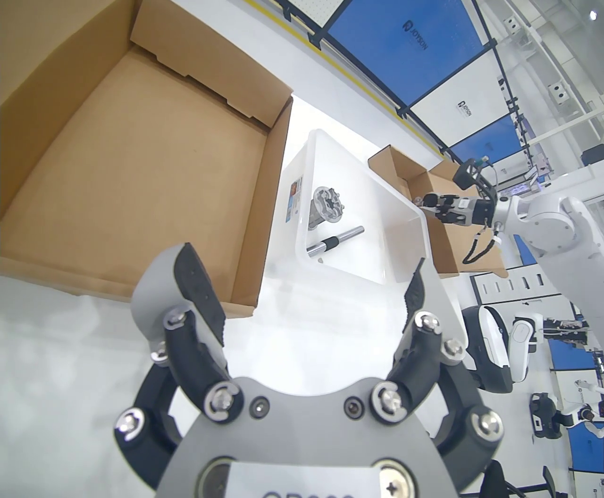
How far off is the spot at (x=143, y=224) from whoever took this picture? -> 238 millimeters
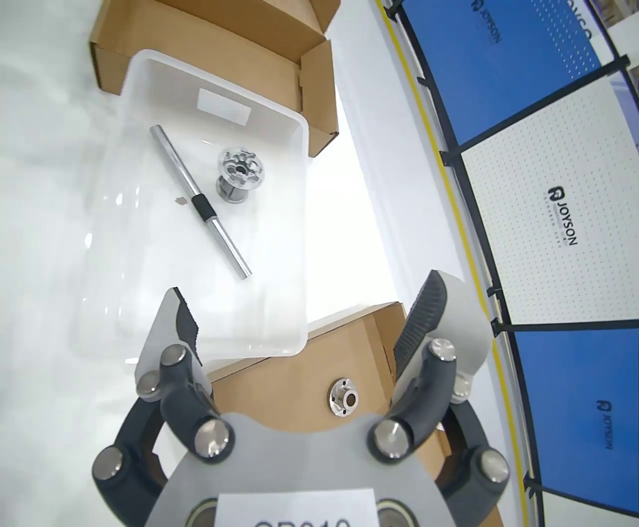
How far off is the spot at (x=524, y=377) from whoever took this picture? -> 1445 millimeters
